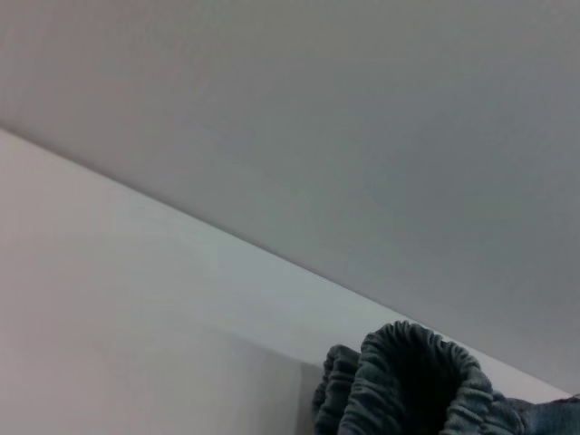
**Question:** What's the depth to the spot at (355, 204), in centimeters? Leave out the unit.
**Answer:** 33.8

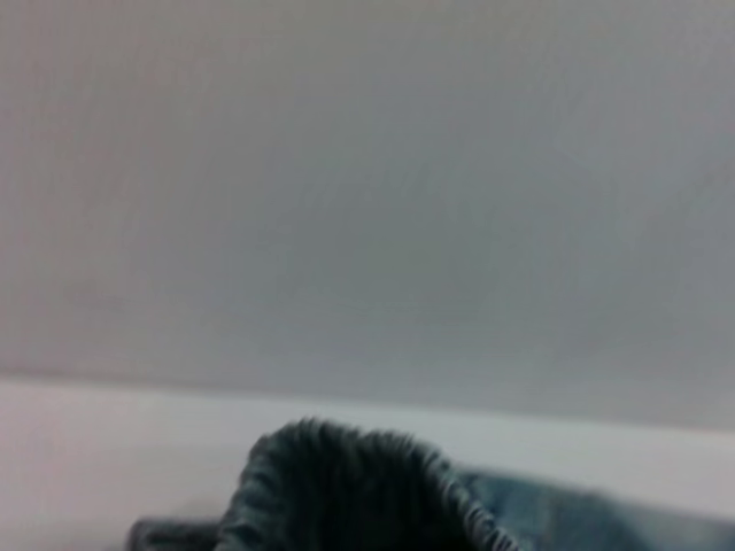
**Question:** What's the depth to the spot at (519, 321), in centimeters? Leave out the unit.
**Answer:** 39.3

